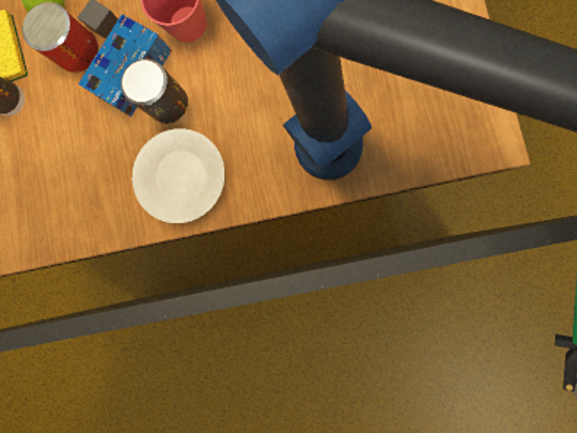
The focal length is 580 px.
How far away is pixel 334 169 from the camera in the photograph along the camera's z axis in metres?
0.828

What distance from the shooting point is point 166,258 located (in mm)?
1643

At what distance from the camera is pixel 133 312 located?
59.6 centimetres

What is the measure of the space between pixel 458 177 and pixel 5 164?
706mm

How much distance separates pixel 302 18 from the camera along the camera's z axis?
37.8cm

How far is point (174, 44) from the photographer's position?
89.8 cm

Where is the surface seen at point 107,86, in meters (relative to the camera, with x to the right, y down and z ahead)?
(-0.268, -0.190, 0.827)

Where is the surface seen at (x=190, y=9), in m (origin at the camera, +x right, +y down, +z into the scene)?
(-0.158, -0.329, 0.895)

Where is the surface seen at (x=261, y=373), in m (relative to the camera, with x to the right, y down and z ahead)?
(-0.077, 0.426, 1.600)

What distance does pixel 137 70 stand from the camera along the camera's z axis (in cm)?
77.2

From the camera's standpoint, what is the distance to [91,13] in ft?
2.860

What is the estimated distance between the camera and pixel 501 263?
61.68 inches

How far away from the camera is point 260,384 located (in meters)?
1.599
